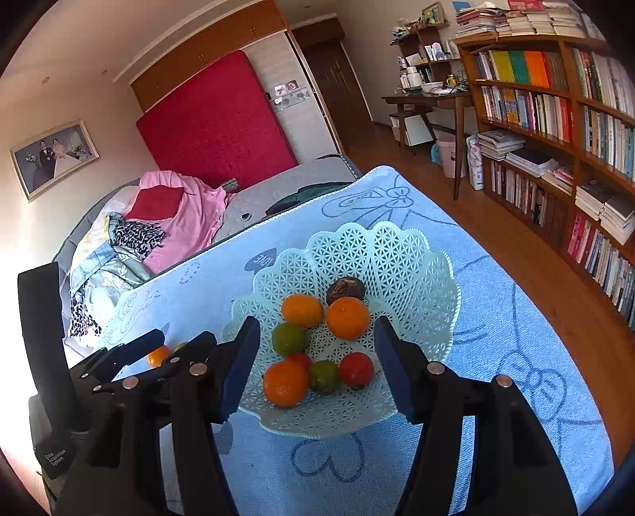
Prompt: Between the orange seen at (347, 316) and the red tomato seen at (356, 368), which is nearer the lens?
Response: The closer one is the red tomato.

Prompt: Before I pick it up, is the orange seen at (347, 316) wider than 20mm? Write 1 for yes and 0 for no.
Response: 1

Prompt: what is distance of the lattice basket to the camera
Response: Roughly 217mm.

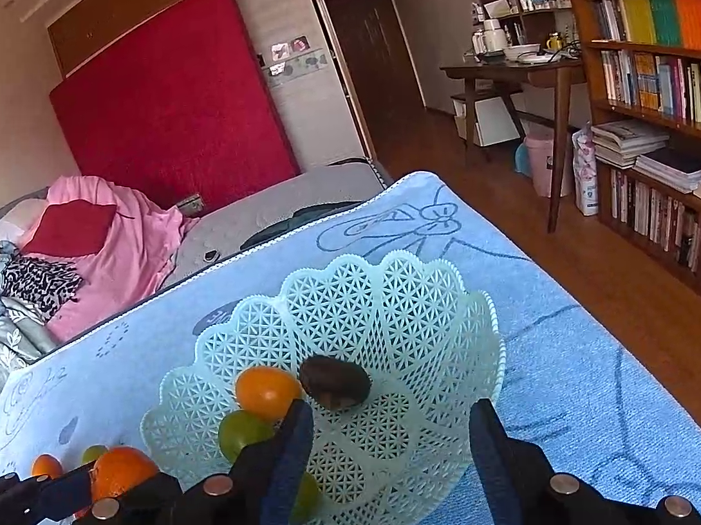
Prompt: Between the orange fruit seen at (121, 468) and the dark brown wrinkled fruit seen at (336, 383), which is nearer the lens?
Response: The closer one is the orange fruit.

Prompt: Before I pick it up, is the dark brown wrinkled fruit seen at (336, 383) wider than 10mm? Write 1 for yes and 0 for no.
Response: 1

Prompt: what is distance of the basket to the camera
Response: Roughly 200mm.

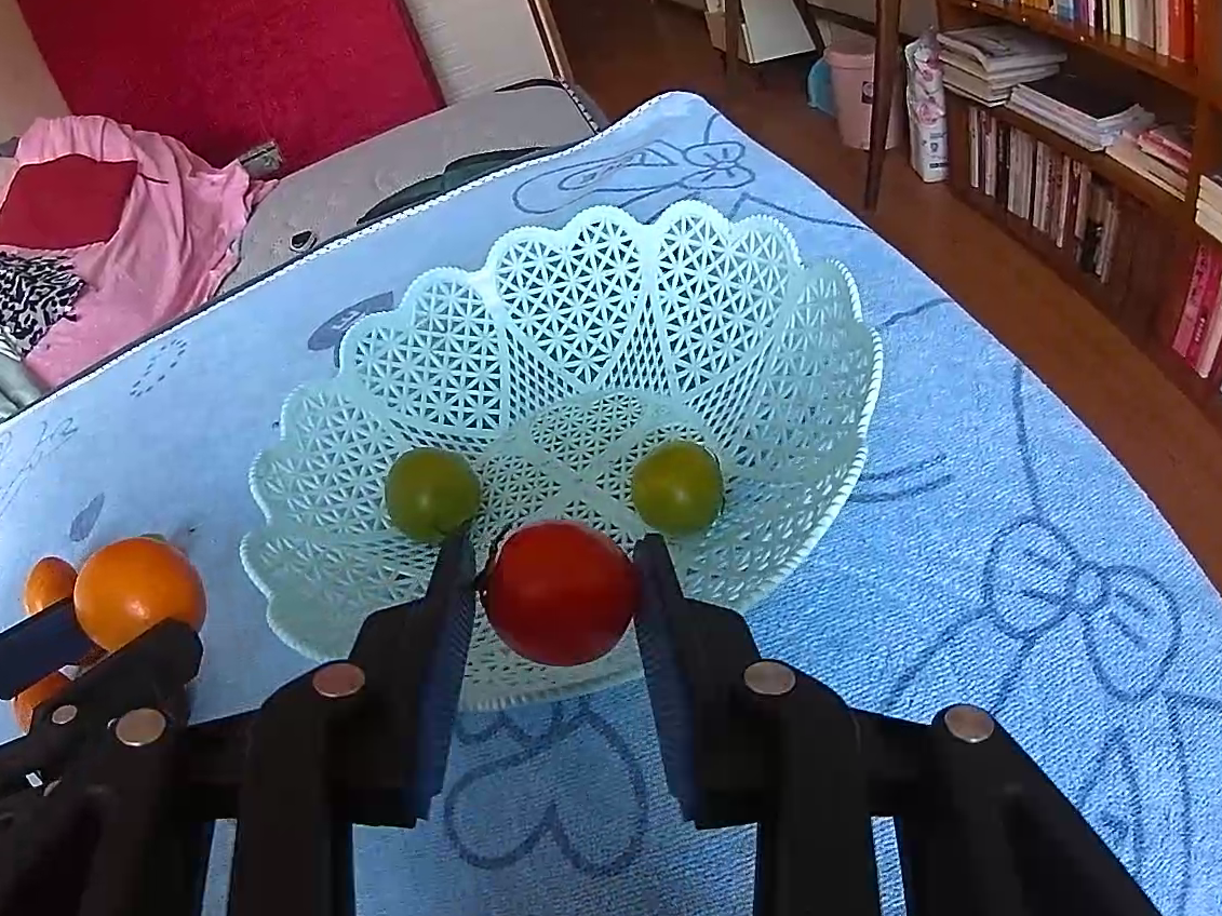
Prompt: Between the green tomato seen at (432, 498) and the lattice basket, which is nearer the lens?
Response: The closer one is the green tomato.

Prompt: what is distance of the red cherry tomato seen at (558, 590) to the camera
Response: Roughly 109mm.

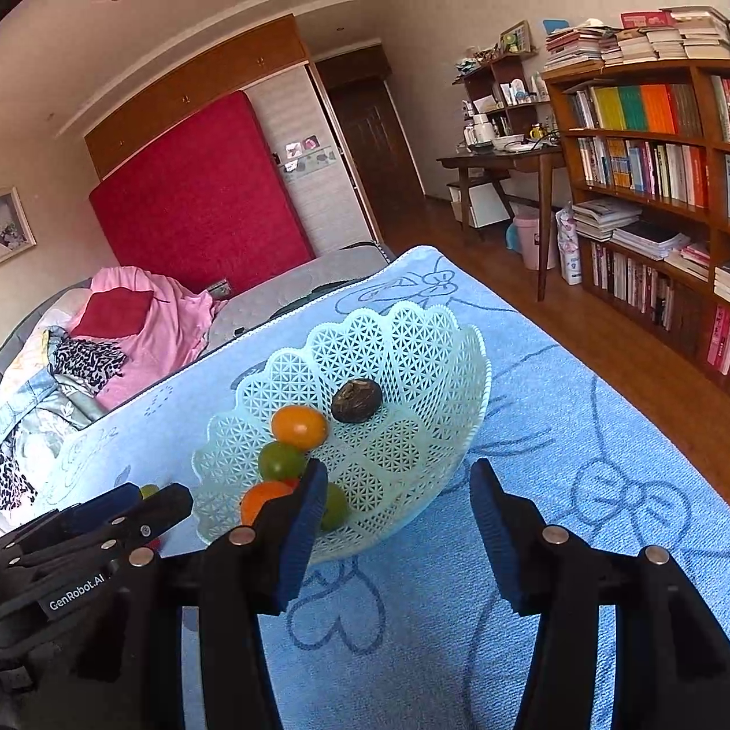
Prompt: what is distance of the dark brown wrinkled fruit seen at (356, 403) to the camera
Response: Roughly 258mm.

